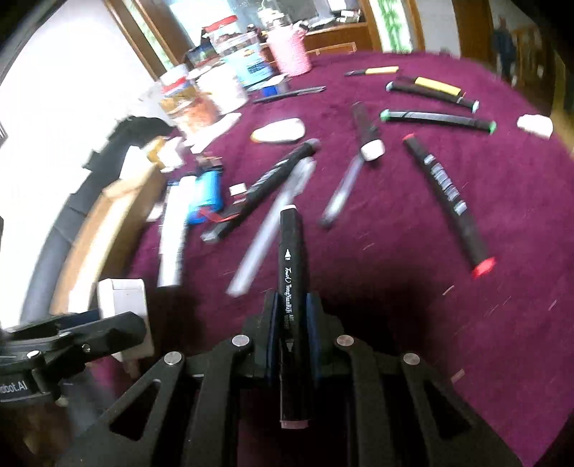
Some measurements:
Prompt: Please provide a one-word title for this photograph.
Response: Markers

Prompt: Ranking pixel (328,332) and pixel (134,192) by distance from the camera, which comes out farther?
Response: pixel (134,192)

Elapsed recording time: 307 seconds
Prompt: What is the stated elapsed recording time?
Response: The stated elapsed recording time is 307 seconds.

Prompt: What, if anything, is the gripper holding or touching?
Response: The gripper appears to be holding a dark, pen-shaped object upright between its fingers.

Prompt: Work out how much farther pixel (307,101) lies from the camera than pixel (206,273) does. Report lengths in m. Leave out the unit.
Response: 0.13

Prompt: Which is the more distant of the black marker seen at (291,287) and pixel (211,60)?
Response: pixel (211,60)

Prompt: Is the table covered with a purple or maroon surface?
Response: Yes, it is.

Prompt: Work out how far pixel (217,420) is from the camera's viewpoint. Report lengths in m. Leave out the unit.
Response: 0.04

